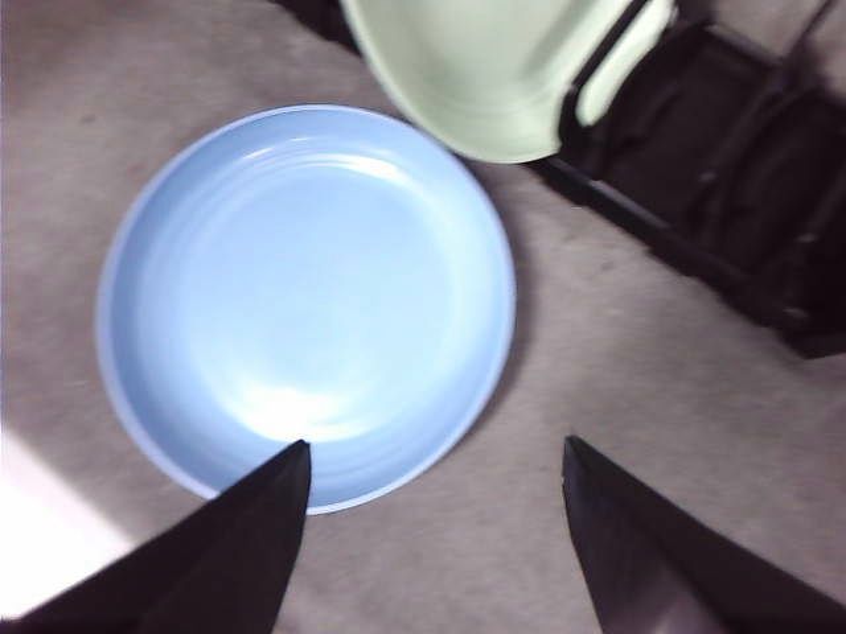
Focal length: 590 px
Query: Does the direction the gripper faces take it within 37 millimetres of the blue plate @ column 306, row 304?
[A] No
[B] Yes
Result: A
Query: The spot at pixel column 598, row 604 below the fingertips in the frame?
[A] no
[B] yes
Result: B
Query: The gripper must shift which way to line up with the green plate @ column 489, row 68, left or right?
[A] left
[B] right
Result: B
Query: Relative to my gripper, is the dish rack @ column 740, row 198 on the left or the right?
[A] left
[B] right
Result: B
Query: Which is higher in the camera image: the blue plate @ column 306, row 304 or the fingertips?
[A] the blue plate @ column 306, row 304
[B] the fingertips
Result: A
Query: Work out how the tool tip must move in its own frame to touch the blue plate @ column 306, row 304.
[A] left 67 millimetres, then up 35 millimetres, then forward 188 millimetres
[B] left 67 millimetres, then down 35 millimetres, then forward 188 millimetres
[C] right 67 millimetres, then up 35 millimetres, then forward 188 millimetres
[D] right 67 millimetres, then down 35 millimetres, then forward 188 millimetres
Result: B
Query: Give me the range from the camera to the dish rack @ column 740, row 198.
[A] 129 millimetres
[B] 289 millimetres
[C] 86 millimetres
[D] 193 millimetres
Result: B
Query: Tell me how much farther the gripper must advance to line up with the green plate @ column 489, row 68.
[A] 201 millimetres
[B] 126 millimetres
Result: A
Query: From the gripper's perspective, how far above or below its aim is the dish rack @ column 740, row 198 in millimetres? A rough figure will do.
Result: up 20 millimetres
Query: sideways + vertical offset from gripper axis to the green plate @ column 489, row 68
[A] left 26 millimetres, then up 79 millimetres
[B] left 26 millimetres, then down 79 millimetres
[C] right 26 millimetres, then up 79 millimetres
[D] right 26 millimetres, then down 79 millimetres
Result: C
